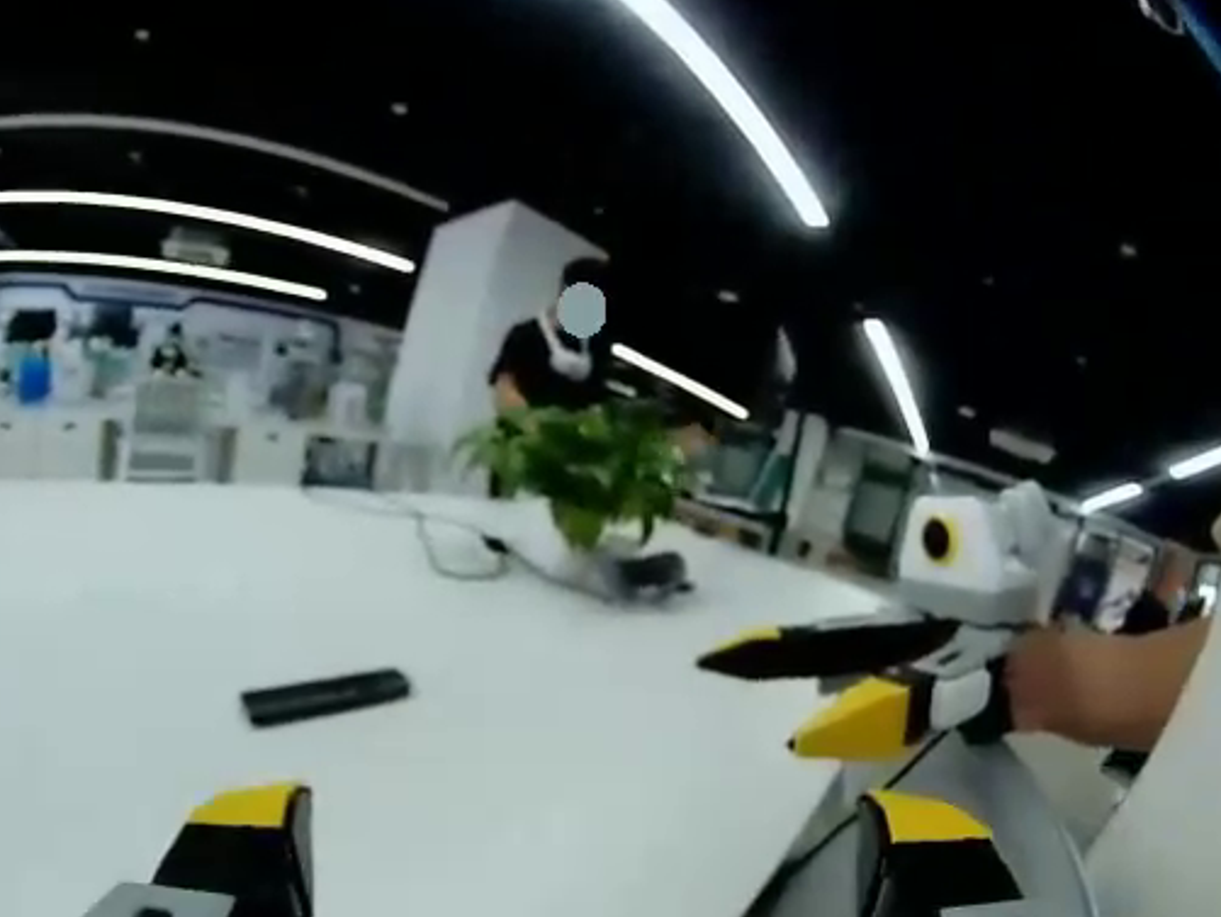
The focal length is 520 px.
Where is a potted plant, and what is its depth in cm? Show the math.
Position in the image: (604, 463)
Edges: (499, 484), (684, 471)
Size in pixels = √((684 - 499)² + (484 - 471)²) = 185 px
True size ≈ 30.2 cm
Distance from the camera = focal length · true size / size in pixels = 520 · 30.2 / 185 = 84.9 cm
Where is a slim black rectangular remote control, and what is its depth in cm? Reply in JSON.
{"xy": [312, 699], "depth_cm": 35.3}
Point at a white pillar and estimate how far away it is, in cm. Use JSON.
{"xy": [497, 261], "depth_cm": 301.4}
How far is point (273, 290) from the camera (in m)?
3.461
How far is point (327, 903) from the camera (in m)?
0.191
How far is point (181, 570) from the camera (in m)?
0.494
